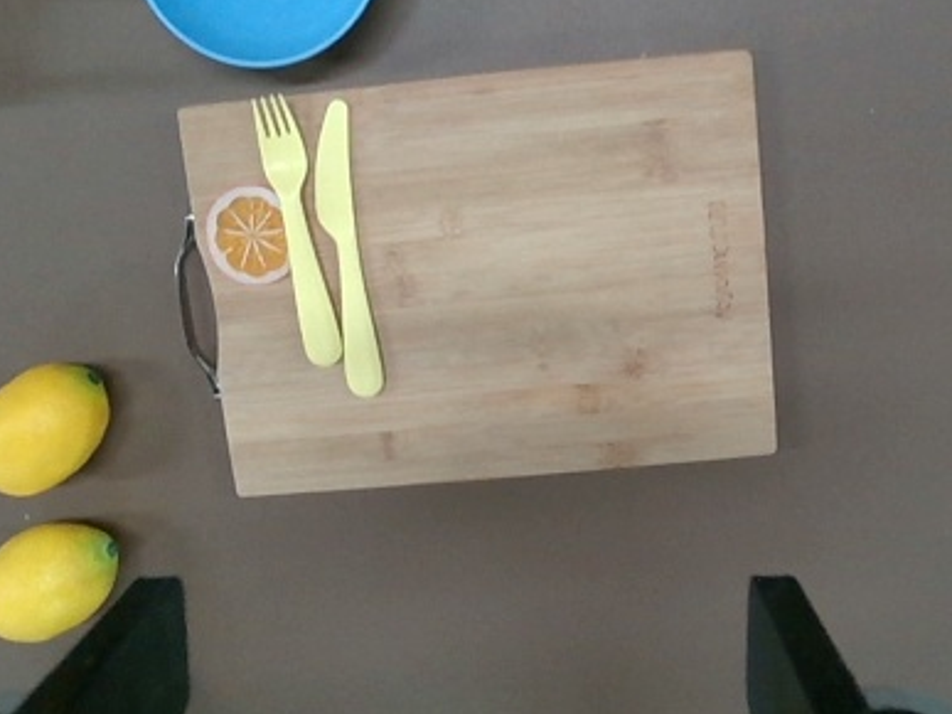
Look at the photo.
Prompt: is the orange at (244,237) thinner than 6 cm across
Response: yes

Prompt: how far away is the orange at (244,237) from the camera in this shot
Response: Roughly 55.1 cm from the viewpoint.

